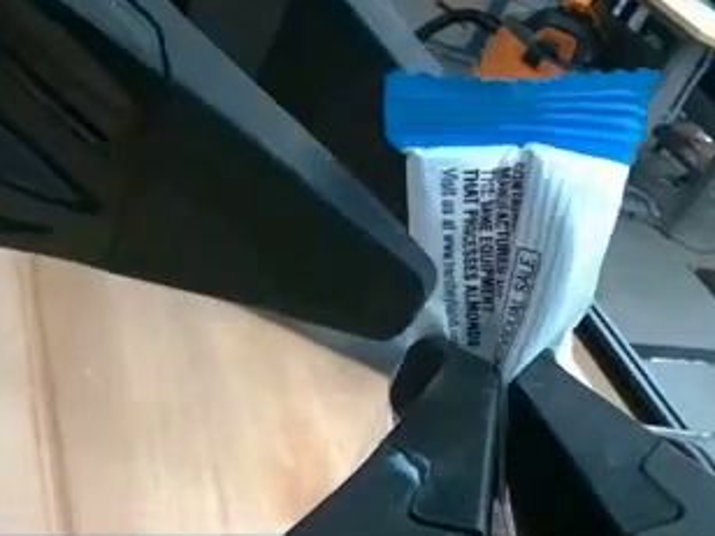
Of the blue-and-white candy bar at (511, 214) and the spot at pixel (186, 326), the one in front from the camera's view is the blue-and-white candy bar at (511, 214).
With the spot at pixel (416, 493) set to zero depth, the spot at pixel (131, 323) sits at 300 mm.
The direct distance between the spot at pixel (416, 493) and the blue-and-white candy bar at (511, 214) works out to 47 mm.
